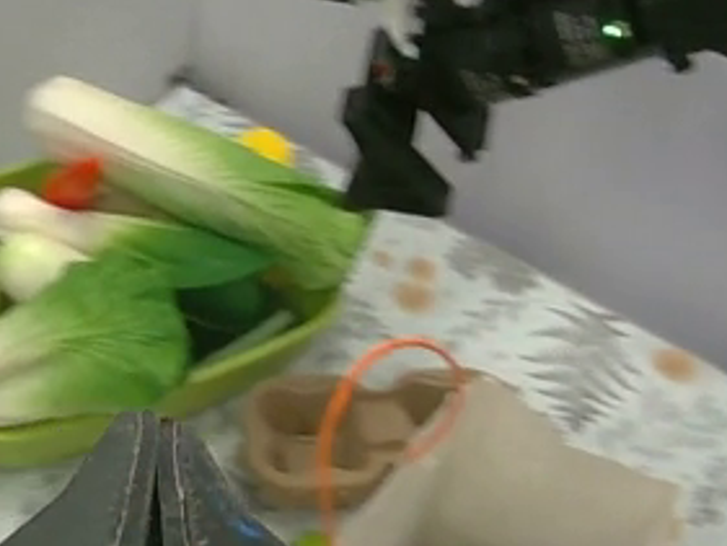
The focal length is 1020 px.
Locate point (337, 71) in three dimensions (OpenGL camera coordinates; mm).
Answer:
(-29, 207, -1070)

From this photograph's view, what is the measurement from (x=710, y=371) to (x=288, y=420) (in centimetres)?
41.0

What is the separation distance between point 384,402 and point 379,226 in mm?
274

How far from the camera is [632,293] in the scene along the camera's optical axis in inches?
40.88

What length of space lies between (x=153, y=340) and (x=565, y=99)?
47.0 centimetres

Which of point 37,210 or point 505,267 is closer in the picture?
point 37,210

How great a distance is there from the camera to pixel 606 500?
538 mm

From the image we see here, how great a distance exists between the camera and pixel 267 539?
0.094 metres

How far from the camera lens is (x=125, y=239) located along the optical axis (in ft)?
2.580

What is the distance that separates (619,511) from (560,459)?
40 millimetres

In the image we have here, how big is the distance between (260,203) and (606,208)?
363 mm

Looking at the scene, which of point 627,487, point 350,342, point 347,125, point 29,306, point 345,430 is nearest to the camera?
point 627,487

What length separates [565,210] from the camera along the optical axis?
1026 mm

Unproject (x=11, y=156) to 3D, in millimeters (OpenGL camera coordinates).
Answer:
(-339, 114, -947)

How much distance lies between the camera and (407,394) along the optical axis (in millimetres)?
811

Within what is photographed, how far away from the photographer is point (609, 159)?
97.5 cm

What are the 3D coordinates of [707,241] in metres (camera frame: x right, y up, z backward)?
(0.299, 0.026, -0.974)

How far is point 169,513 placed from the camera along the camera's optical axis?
0.329ft

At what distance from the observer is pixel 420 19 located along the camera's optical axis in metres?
0.571

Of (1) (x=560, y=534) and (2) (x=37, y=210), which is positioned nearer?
(1) (x=560, y=534)

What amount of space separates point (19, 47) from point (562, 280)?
0.575 metres

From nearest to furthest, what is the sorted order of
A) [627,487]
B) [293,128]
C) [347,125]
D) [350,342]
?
1. [627,487]
2. [347,125]
3. [350,342]
4. [293,128]
